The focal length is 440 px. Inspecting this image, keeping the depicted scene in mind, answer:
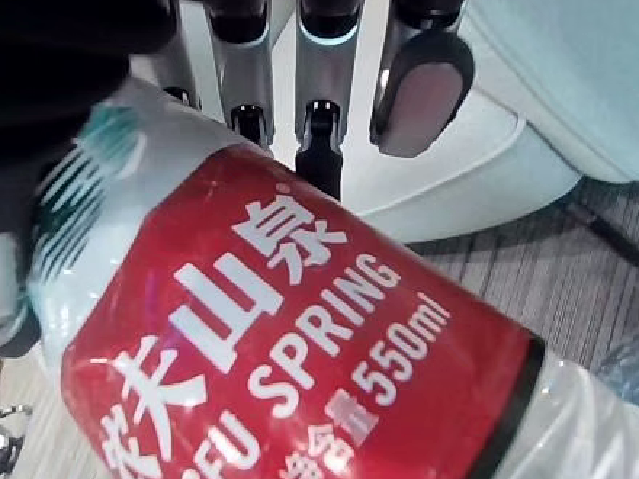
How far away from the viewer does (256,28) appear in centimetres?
10.8

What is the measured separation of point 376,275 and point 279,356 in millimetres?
22

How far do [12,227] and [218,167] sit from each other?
37 millimetres

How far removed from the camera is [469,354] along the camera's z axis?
7.2 cm

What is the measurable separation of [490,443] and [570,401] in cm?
1.6

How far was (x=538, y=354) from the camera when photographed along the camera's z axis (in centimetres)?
7.6

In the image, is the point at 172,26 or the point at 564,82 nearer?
the point at 172,26

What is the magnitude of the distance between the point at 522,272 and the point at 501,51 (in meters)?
0.479

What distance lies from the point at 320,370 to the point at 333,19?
0.081 m

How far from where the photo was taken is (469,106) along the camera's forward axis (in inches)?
15.77

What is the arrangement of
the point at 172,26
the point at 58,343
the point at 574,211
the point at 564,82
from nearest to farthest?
the point at 172,26
the point at 58,343
the point at 564,82
the point at 574,211

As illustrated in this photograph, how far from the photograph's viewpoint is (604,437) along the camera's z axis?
0.232 ft

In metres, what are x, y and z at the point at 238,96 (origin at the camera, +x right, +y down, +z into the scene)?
(-0.023, -0.041, 0.123)

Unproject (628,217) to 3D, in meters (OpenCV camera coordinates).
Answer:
(0.426, -0.033, 0.657)

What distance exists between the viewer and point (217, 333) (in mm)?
70

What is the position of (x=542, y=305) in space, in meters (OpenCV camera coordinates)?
(0.332, 0.098, 0.706)

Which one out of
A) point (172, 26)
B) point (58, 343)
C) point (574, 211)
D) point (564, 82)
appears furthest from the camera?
point (574, 211)

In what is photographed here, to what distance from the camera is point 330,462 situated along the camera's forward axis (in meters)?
0.064

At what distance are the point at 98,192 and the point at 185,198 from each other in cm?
1.7

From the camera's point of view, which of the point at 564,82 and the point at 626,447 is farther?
the point at 564,82

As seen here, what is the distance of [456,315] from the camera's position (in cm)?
7.6

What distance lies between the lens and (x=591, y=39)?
1.411 ft
